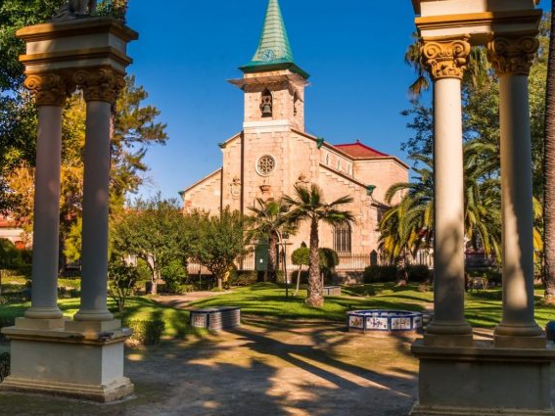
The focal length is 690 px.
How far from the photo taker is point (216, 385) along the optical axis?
11948 millimetres

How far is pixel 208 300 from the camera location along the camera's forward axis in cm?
3334

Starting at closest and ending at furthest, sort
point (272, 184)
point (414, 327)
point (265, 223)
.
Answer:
point (414, 327) < point (265, 223) < point (272, 184)

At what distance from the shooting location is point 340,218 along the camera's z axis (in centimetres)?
3116

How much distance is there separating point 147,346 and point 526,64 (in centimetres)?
1160

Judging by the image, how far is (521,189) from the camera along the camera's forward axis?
9.37 metres

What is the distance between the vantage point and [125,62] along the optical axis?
1128 centimetres

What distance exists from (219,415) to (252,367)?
4.24m

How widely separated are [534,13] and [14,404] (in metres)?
9.13

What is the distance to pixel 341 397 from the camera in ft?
35.1

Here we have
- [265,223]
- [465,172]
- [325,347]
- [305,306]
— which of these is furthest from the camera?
[265,223]

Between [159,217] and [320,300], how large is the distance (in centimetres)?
1309

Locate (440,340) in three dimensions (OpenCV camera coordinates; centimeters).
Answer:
(215, 174, 927)

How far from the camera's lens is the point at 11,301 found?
32200mm

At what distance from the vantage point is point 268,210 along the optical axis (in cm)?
4228

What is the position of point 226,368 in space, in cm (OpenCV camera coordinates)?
(-101, 316, 1378)

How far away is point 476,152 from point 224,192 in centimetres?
2678

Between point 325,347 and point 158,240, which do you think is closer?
point 325,347

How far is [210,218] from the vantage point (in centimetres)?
4153

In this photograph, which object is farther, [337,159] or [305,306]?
[337,159]

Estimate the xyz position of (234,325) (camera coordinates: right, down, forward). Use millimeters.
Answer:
(-1326, 3577, 21238)

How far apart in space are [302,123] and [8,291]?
29010mm
